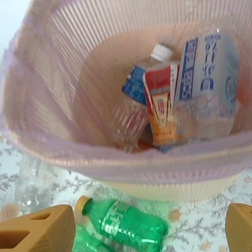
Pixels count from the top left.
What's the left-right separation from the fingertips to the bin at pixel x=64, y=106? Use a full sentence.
The left/right displacement of the bin at pixel x=64, y=106 relative to the tool tip is 9.6cm to the left.

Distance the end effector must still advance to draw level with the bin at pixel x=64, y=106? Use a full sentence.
The remaining forward travel before the fingers are even with the bin at pixel x=64, y=106 is 18.3cm.

